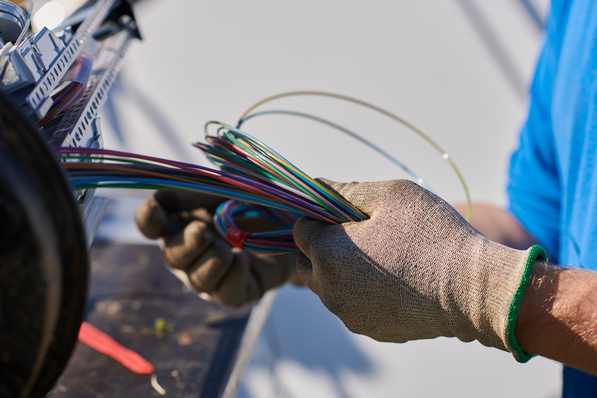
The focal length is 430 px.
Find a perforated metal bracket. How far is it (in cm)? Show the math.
Pixel: (94, 95)
Opposite edges: (67, 145), (127, 30)
Size in the image = sqrt((127 - 67)^2 + (145 - 30)^2) = 130 px
Actual size: about 10.2 cm
Depth = focal length * actual size / size in the image = 430 * 10.2 / 130 = 33.7 cm
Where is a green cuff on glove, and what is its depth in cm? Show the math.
Pixel: (516, 302)
Opposite edges: (514, 357), (533, 246)
Size in the image = sqrt((533 - 514)^2 + (357 - 246)^2) = 113 px
Actual size: about 7.8 cm
Depth = focal length * actual size / size in the image = 430 * 7.8 / 113 = 29.7 cm
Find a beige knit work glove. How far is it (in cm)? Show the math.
Pixel: (414, 268)
Opposite edges: (294, 231), (518, 302)
Size in the image = sqrt((518 - 294)^2 + (302 - 231)^2) = 235 px
Actual size: about 17.9 cm
Depth = focal length * actual size / size in the image = 430 * 17.9 / 235 = 32.8 cm
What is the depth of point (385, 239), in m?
0.327
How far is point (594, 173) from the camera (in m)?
0.416
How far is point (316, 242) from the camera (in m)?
0.345
